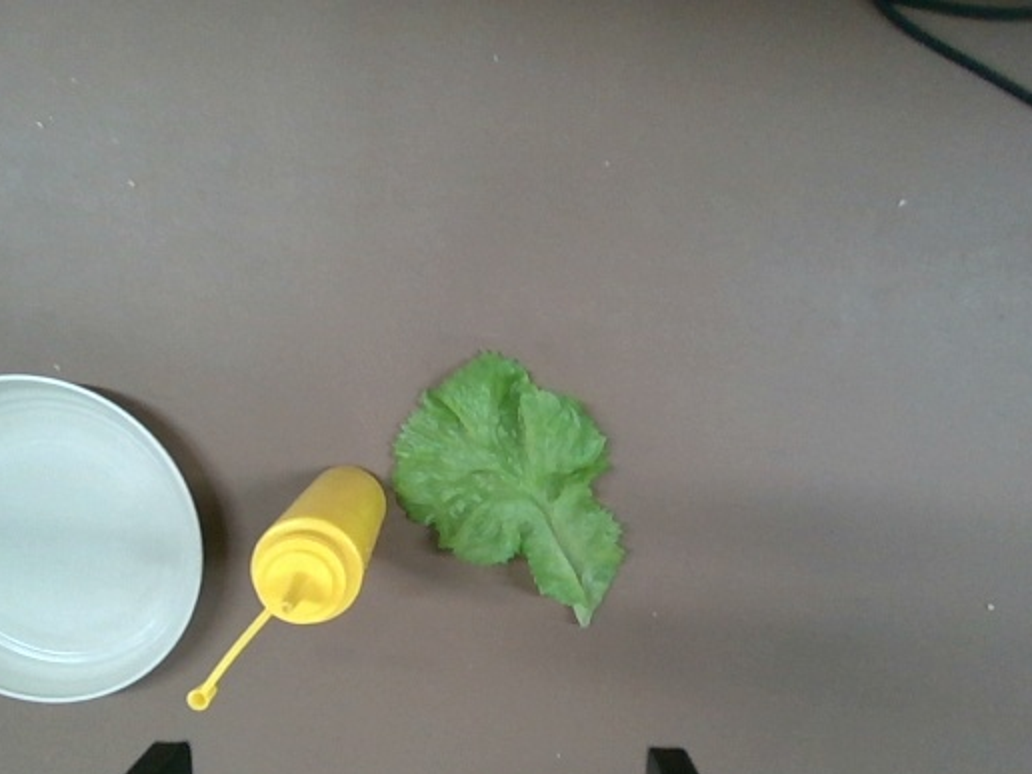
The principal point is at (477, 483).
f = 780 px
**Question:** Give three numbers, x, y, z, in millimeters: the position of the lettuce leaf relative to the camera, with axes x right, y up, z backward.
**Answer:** (14, 14, -449)

